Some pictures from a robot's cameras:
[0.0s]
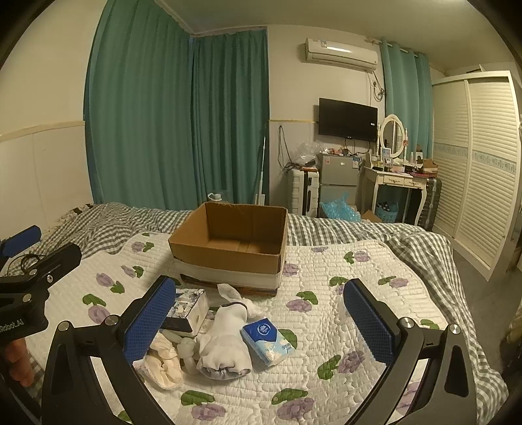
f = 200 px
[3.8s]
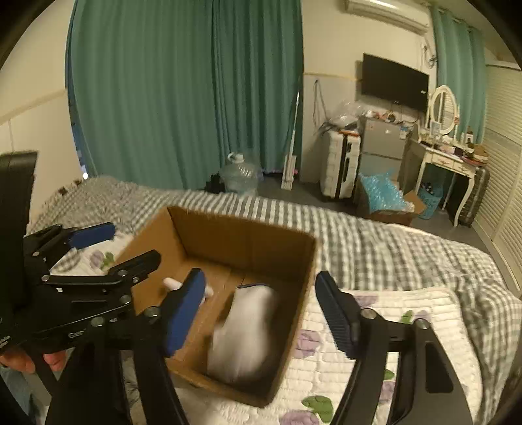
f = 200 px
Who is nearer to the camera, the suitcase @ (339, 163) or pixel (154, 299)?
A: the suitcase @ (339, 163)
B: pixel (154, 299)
B
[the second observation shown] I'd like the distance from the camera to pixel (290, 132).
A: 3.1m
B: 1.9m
B
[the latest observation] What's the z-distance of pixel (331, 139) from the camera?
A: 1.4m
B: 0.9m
A
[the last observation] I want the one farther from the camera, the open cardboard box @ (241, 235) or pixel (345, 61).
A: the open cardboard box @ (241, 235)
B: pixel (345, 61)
B
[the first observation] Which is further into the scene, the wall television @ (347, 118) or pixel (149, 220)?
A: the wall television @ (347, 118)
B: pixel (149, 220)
A
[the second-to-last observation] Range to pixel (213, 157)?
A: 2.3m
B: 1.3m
A
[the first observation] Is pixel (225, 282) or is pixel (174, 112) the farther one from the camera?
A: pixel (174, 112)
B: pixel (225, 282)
A
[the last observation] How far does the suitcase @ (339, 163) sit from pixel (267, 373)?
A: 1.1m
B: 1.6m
B
